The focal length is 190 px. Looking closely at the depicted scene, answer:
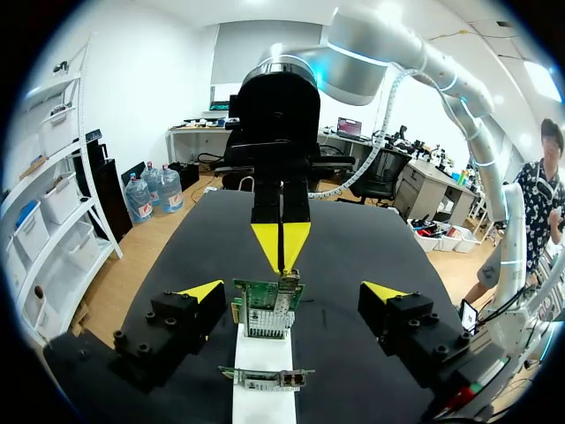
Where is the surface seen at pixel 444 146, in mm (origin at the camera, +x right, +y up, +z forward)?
(2568, 1170, 2159)

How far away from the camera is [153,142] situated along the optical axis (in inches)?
71.23

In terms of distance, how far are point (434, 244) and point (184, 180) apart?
304.3 centimetres

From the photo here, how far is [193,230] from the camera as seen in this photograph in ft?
1.367

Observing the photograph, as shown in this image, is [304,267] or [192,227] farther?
[192,227]

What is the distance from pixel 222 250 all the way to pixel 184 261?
3.47 inches

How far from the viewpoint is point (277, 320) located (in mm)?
183

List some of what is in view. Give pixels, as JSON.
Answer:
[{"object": "optical module", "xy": [290, 276]}]

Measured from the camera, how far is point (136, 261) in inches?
42.12

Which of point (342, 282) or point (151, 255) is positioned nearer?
point (342, 282)

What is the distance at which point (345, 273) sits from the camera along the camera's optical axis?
0.365m

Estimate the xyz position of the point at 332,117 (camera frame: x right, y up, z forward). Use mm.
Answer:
(634, 1529, 2539)

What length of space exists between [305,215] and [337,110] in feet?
9.578

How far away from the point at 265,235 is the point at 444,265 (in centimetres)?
213.9

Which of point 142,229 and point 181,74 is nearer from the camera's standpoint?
point 142,229

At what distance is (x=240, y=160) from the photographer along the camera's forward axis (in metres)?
0.160

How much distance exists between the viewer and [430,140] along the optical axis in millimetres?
2390

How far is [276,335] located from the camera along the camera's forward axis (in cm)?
21.3
